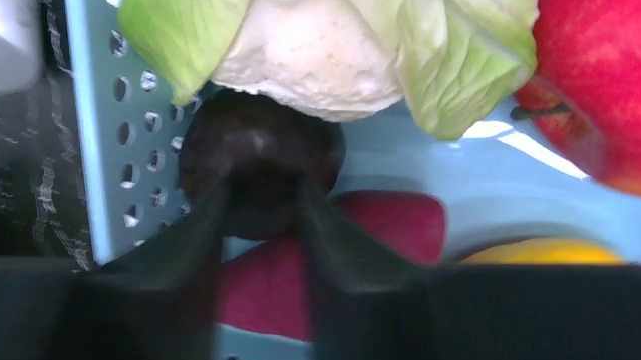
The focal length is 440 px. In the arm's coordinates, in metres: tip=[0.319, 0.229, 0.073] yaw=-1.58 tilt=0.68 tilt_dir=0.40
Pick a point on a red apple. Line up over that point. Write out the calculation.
Red apple: pixel (615, 21)
Where the gripper would land: (264, 186)
Offset right in the image ≈ 0.089 m
Offset up in the image ≈ 0.056 m
Image right, in the arm's axes = (cos(yaw), sin(yaw)) = (cos(-1.58), sin(-1.58)) = (-0.009, -1.000)
Image up, in the arm's axes = (-sin(yaw), cos(yaw)) = (1.000, -0.009)
Move = offset right × image right + offset up × image up = 0.089 × (-0.009, -1.000) + 0.056 × (1.000, -0.009) = (0.055, -0.090) m
Target = tip + move = (0.319, 0.229) + (0.055, -0.090) = (0.374, 0.139) m
Distance to move = √(0.055² + (-0.090)²) = 0.105 m
Lined up before the move (within 0.02 m)? 0.105 ≥ 0.02, so no
